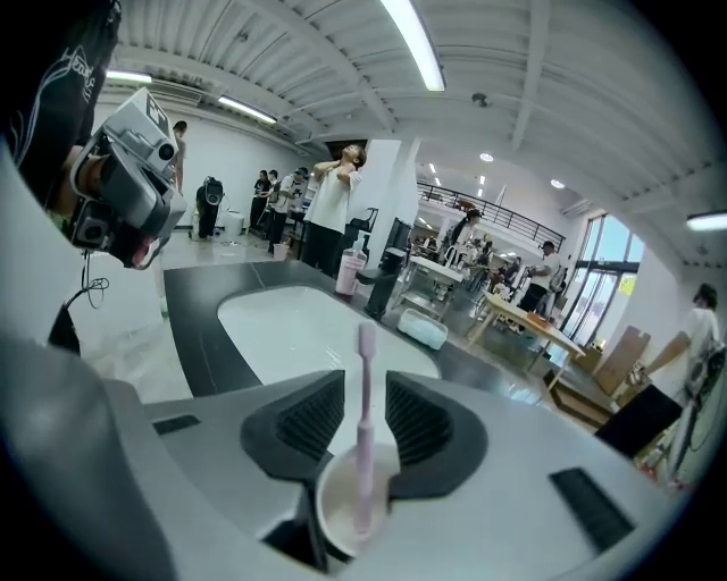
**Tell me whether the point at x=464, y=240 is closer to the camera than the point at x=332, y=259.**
nope

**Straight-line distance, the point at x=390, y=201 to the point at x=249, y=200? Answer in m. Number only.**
3.68

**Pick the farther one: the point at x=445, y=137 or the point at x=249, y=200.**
point at x=249, y=200

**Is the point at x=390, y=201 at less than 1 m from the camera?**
nope

